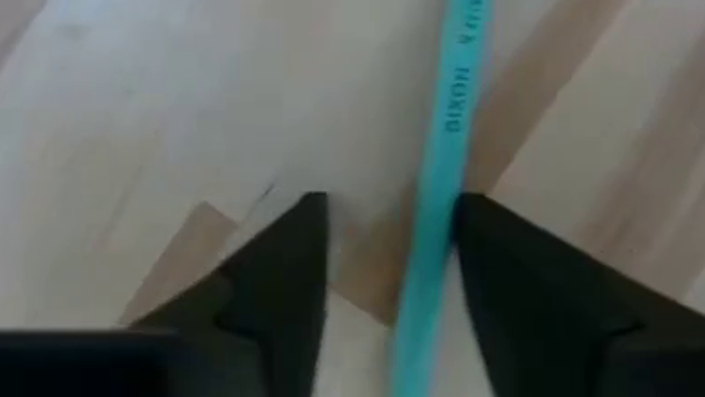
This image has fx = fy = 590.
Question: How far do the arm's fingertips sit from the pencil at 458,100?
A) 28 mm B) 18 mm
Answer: A

